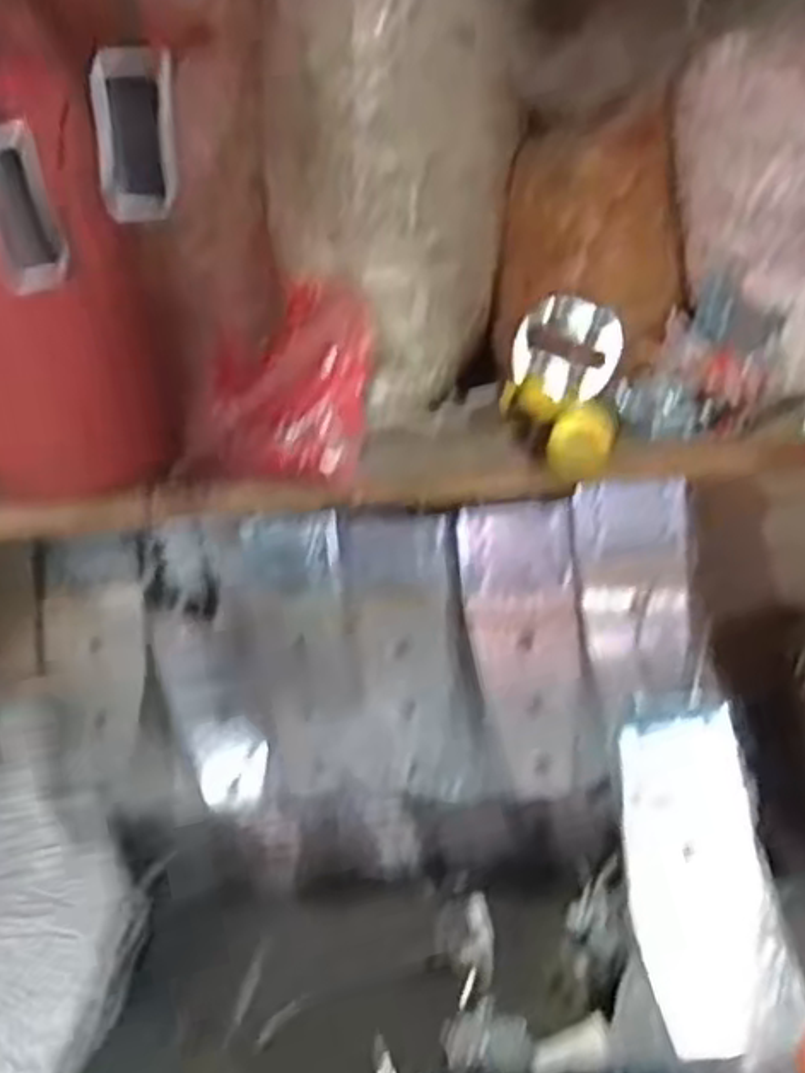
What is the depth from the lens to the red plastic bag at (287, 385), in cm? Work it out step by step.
Edges: (293, 281), (293, 479)
Real size across the view ≈ 9.5 cm
Size in pixels = 479 − 281 = 198 px
Focal length ≈ 1070 px
Distance = focal length × real size ÷ size in pixels = 1070 × 9.5 ÷ 198 = 51.3 cm
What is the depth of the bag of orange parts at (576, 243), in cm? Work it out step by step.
Edges: (637, 94), (637, 367)
Real size across the view ≈ 13.8 cm
Size in pixels = 367 − 94 = 273 px
Distance = focal length × real size ÷ size in pixels = 1070 × 13.8 ÷ 273 = 54.1 cm
